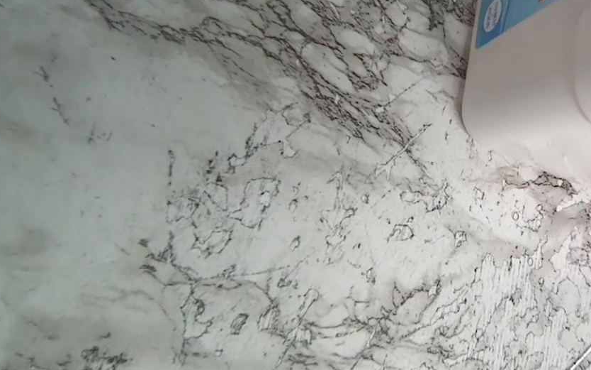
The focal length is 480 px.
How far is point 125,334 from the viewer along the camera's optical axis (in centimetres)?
22.6

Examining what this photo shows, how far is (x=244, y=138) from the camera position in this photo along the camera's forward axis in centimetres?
24.2

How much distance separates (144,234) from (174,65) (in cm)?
6.9

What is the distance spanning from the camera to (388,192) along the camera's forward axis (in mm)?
259

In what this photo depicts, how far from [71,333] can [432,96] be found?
0.194 meters

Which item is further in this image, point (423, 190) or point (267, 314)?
point (423, 190)

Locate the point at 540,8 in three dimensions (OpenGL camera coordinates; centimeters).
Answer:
(11.5, 8.0, -20.3)

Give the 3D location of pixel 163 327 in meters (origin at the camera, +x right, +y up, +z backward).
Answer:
(-0.049, -0.055, -0.229)

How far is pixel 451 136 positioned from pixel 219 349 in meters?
0.158

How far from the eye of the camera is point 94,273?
0.737ft

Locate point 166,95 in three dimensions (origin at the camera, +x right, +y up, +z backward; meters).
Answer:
(-0.050, 0.036, -0.235)

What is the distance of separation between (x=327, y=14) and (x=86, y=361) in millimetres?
176

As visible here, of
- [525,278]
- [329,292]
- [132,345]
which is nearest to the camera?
[132,345]

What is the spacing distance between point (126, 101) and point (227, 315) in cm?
9.5

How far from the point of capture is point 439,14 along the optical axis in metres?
0.274

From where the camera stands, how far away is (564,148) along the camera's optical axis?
0.218 m

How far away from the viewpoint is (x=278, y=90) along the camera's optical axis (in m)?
0.247

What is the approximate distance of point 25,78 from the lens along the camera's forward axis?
22.3cm

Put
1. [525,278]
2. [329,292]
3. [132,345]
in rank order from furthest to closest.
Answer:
[525,278]
[329,292]
[132,345]

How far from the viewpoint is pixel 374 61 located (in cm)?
26.1

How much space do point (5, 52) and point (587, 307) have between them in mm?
337

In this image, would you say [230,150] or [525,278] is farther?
[525,278]

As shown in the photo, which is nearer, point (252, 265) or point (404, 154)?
point (252, 265)
